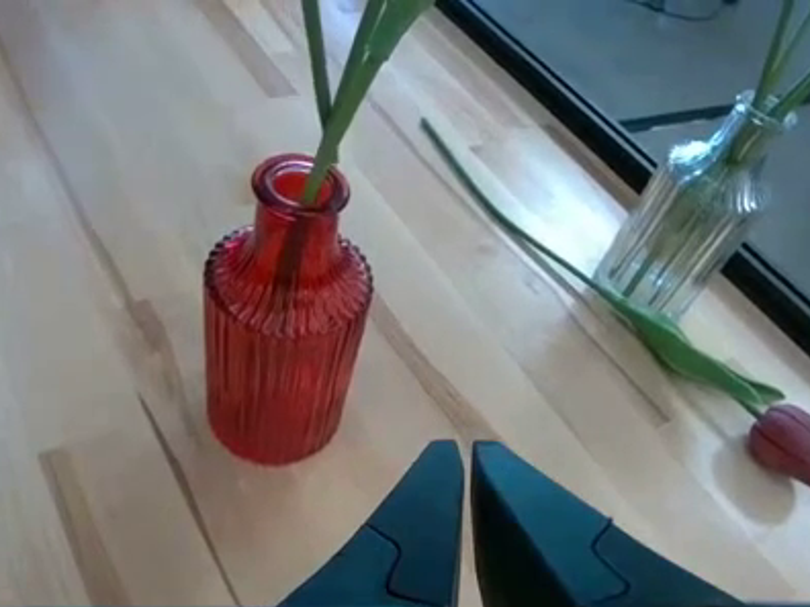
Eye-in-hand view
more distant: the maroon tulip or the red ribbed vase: the maroon tulip
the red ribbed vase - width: 5.6 cm
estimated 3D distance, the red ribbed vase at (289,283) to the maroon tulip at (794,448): 25.8 cm
